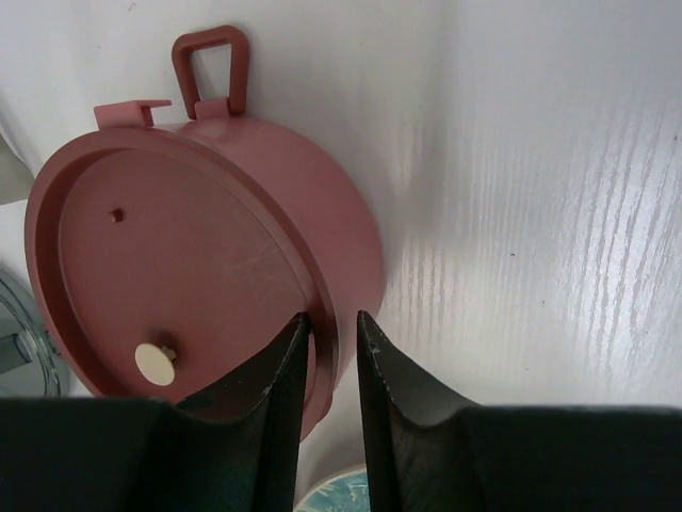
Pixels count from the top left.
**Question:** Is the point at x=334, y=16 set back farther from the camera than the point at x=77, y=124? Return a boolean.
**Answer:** False

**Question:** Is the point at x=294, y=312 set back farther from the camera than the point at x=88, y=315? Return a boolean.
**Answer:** False

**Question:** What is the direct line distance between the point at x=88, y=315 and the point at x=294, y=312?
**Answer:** approx 4.4 inches

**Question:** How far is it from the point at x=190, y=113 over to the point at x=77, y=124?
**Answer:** About 3.3 inches.

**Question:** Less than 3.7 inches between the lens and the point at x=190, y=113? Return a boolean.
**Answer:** False

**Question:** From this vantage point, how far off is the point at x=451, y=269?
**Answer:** About 7.4 inches from the camera.

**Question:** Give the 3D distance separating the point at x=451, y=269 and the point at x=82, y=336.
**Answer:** They're about 7.0 inches apart.

